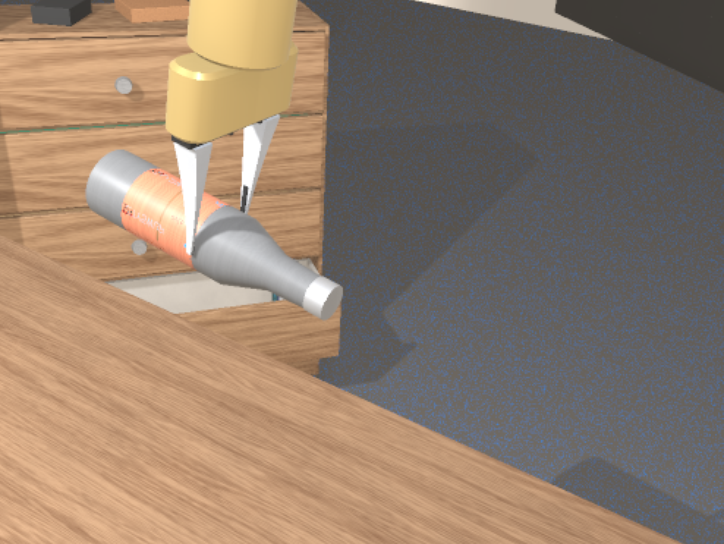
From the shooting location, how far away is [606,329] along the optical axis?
6.897 ft

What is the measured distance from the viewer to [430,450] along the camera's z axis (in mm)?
710

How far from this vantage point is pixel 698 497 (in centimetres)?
159.2

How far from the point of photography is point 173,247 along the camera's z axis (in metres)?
0.70

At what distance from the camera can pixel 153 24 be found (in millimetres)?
1464

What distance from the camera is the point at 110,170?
2.365ft

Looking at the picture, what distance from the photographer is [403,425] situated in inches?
29.03

